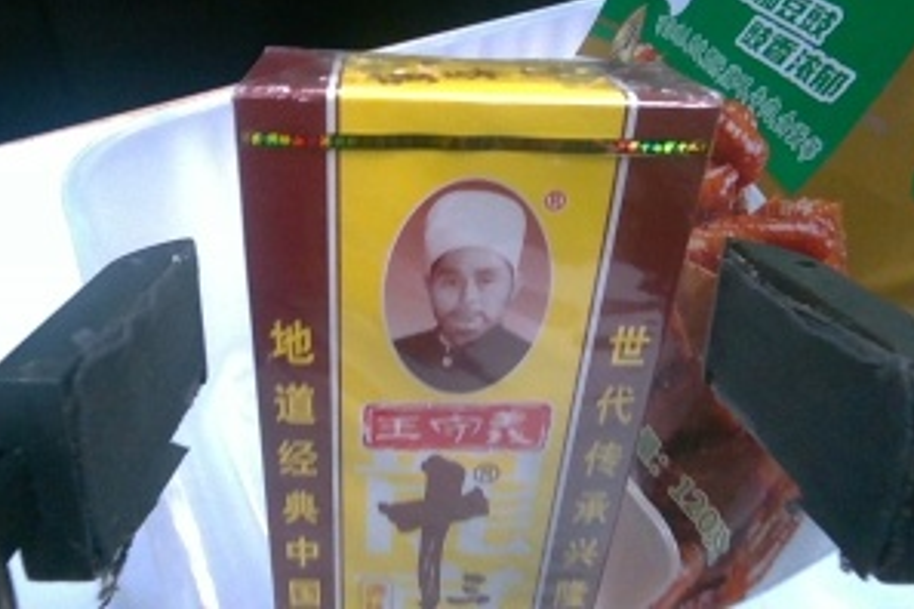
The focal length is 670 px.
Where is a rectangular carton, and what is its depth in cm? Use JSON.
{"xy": [469, 189], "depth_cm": 8.3}
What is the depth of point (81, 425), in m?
0.065
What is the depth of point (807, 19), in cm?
12.3
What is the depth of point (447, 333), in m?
0.092
